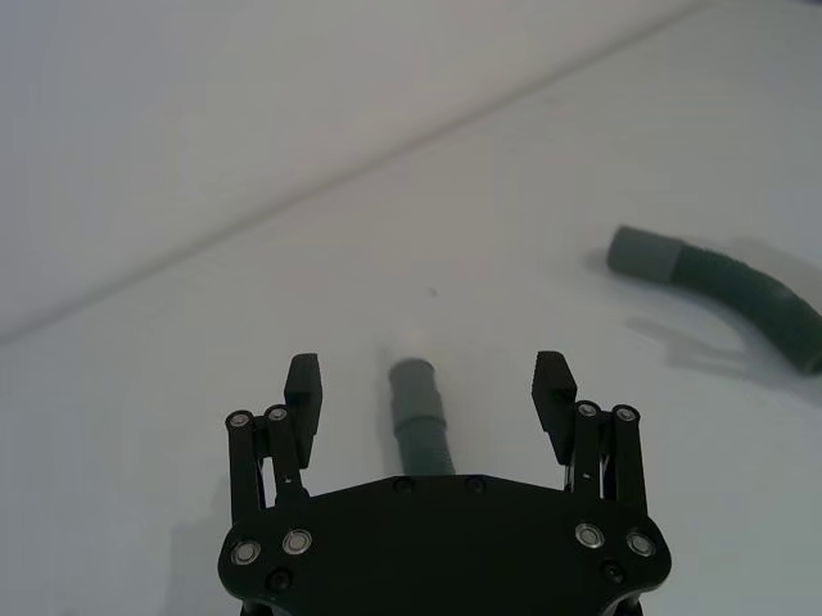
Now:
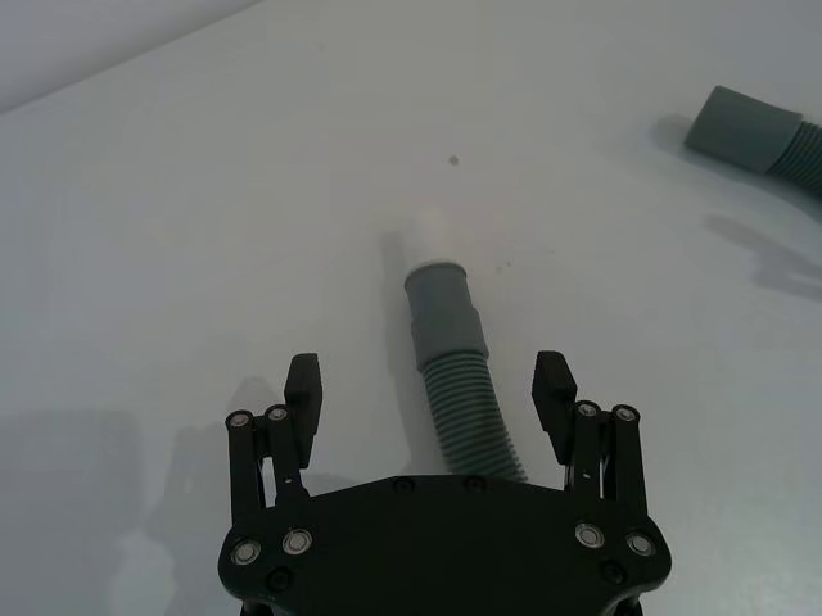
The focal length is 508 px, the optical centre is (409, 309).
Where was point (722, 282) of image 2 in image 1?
[638, 367]
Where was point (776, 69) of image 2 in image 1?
[684, 209]
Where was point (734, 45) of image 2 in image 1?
[651, 195]
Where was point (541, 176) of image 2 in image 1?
[498, 298]
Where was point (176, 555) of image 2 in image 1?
[204, 580]
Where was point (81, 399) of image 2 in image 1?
[151, 469]
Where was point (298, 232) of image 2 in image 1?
[315, 348]
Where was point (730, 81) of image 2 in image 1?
[648, 220]
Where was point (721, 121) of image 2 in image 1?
[625, 248]
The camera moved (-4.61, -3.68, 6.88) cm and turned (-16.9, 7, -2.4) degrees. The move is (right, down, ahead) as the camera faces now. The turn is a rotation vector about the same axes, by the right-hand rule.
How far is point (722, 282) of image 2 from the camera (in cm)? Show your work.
Same point in image 1: (638, 367)
Lens distortion: small
With the camera's turn undone = (638, 367) rotated by (16.9, -7, 2.4) degrees = (569, 225)
Shift in x = 569 - 722 = -153 px
Pixels from centre = 569 - 409 = 160 px
Depth = (focal length × move right - pixels from centre × move ahead) / shift = (508 × (-4.61) - 160 × 6.88) / (-153) = (-2341.88 - 1100.8) / (-153) = -3442.68 / (-153) = 22.5 cm
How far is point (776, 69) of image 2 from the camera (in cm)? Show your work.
Same point in image 1: (684, 209)
Lens distortion: small
With the camera's turn undone = (684, 209) rotated by (16.9, -7, 2.4) degrees = (639, 62)
Shift in x = 639 - 776 = -137 px
Pixels from centre = 639 - 409 = 230 px
Depth = (focal length × move right - pixels from centre × move ahead) / shift = (508 × (-4.61) - 230 × 6.88) / (-137) = (-2341.88 - 1582.4) / (-137) = -3924.28 / (-137) = 28.6 cm
